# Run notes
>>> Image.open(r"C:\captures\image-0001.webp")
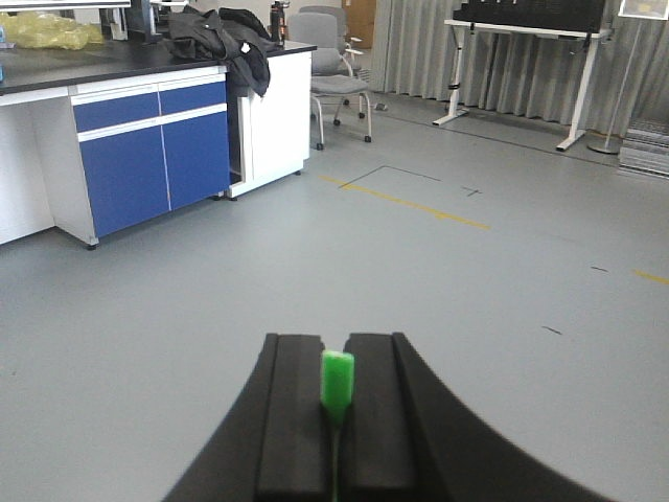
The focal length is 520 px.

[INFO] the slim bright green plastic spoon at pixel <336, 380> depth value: 0.10 m
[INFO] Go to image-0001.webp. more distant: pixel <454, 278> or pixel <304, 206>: Pixel <304, 206>
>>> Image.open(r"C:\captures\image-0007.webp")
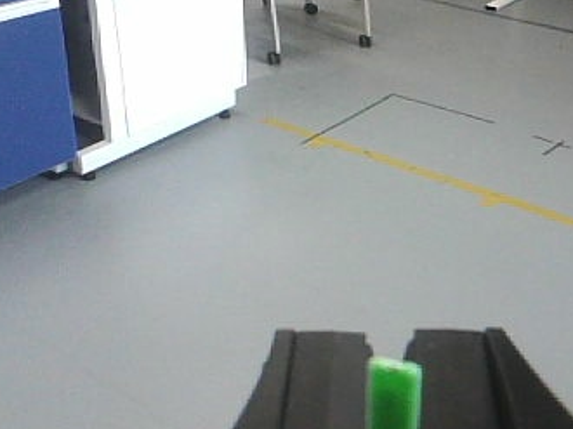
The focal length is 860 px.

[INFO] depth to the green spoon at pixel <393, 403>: 0.10 m
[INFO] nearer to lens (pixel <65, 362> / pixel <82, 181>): Pixel <65, 362>
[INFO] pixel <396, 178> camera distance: 2.42 m
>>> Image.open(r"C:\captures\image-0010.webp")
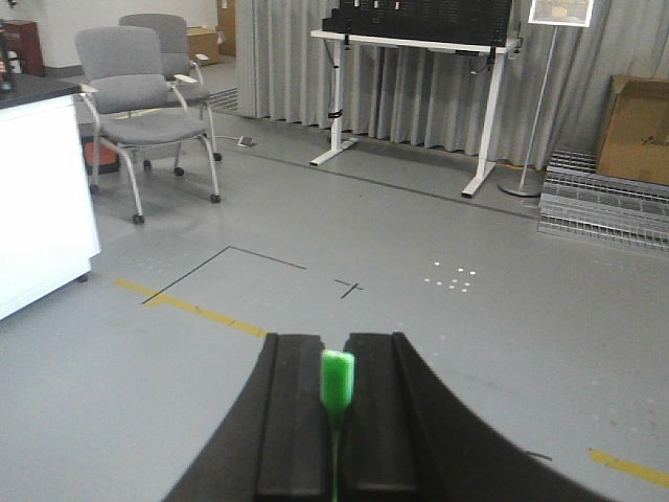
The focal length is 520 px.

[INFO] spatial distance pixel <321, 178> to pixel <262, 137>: 0.92 m
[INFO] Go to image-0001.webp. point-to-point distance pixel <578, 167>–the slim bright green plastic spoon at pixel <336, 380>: 3.78 m
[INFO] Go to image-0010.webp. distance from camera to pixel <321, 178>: 3.20 m
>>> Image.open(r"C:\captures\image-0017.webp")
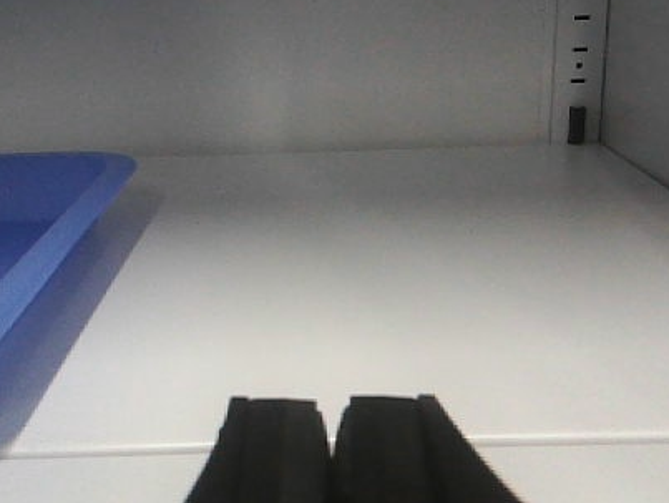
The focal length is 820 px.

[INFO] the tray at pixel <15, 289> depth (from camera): 0.23 m
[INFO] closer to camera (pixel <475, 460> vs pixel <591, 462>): Pixel <475, 460>
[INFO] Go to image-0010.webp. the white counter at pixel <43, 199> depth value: 1.81 m
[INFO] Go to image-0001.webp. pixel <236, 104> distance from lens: 2.59 m
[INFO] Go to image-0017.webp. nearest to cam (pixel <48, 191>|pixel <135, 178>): Pixel <48, 191>
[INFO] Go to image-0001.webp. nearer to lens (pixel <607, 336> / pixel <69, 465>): Pixel <69, 465>
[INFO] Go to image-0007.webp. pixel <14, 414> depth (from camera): 1.65 m
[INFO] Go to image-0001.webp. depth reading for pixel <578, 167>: 3.47 m
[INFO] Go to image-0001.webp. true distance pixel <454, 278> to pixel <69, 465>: 1.49 m
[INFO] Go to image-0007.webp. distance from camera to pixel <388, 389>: 0.09 m
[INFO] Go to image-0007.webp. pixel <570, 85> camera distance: 3.04 m
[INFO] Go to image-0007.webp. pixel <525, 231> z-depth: 2.15 m
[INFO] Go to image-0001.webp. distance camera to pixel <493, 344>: 1.77 m
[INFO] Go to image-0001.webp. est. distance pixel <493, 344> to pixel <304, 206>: 1.30 m
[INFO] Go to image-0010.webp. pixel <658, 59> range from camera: 3.03 m
